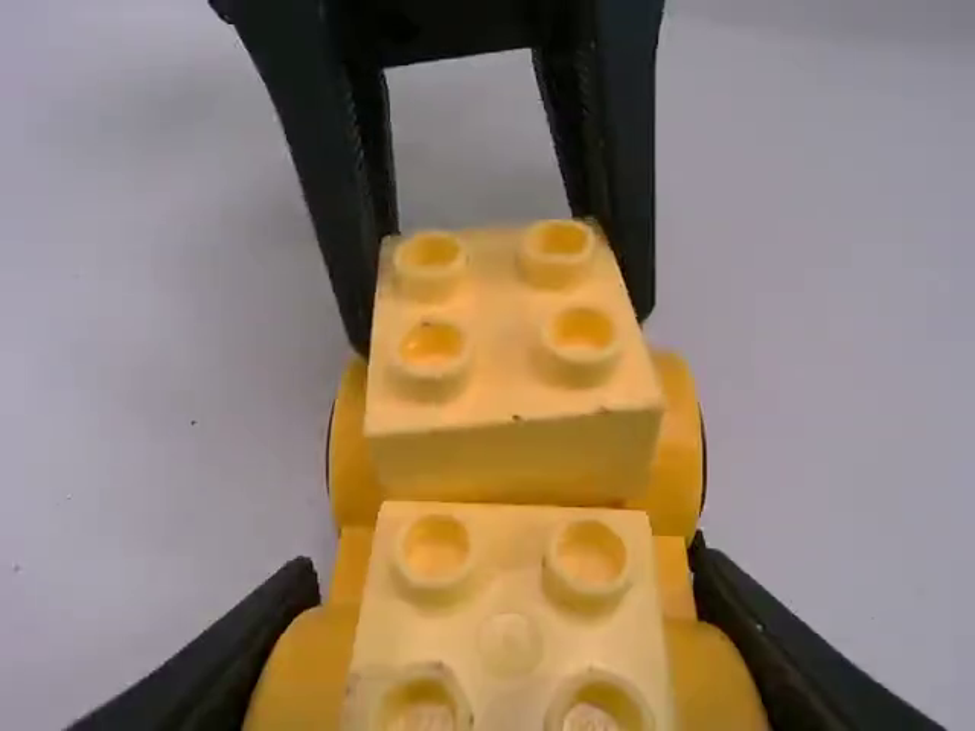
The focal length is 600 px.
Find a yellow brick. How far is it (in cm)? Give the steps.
Location: (509, 617)
Edges: (360, 616), (660, 616)
Apparent size = 660 - 360 = 300 px
Actual size: about 3.2 cm
Distance from the camera = focal length * actual size / apparent size = 600 * 3.2 / 300 = 6.4 cm
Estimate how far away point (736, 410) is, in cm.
12.9
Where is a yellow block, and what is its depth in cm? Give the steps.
Location: (512, 392)
Edges: (371, 356), (653, 366)
Apparent size = sqrt((653 - 371)^2 + (366 - 356)^2) = 282 px
Actual size: about 3.5 cm
Distance from the camera = focal length * actual size / apparent size = 600 * 3.5 / 282 = 7.4 cm
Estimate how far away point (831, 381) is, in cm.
13.5
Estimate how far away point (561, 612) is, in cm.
6.2
